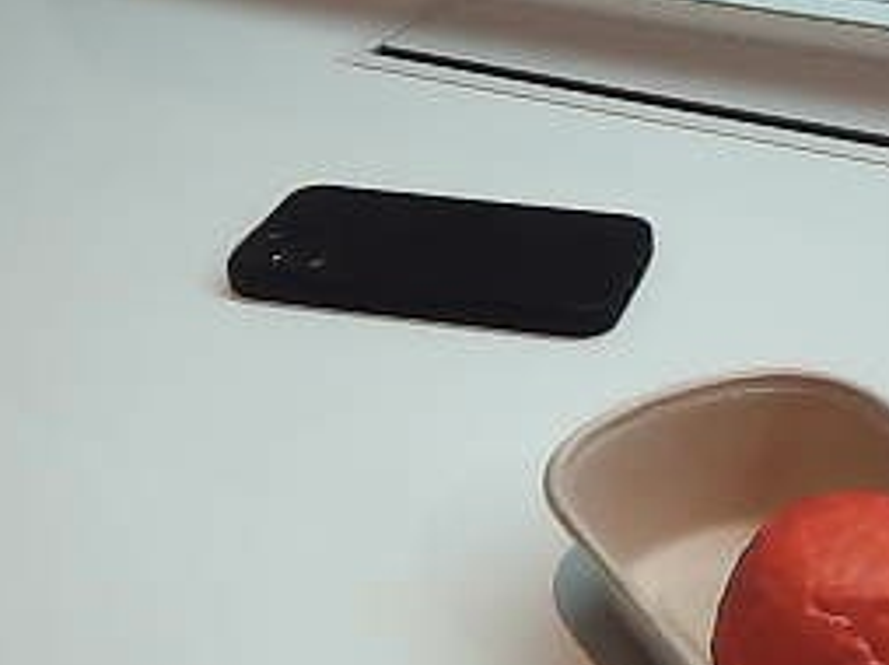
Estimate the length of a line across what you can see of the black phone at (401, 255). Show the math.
Real span ~ 16.9 cm
Opposite edges: (241, 239), (638, 279)
Span in the image = sqrt((638 - 241)**2 + (279 - 239)**2) = 399 px
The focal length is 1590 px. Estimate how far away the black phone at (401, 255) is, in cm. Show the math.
Distance = focal length * real span / span in the image = 1590 * 16.9 / 399 = 67.3 cm
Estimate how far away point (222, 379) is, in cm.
59.4
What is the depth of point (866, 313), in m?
0.62
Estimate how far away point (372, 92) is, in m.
0.81
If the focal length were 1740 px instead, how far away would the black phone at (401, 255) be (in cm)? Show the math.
Distance = focal length * real span / span in the image = 1740 * 16.9 / 399 = 73.7 cm
